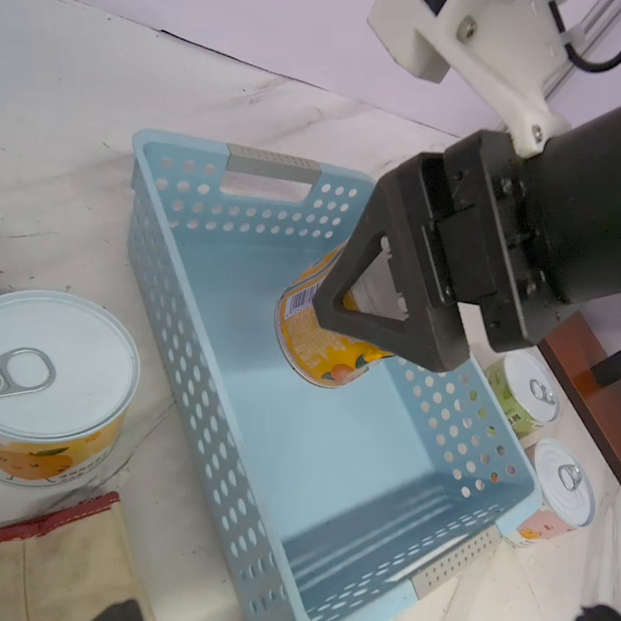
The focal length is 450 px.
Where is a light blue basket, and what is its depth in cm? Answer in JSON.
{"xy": [364, 483], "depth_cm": 34.5}
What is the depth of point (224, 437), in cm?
22.9
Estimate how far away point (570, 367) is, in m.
0.600
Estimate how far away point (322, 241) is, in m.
0.432
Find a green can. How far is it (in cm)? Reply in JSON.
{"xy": [519, 378], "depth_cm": 42.8}
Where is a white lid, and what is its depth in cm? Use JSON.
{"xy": [80, 392], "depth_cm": 21.2}
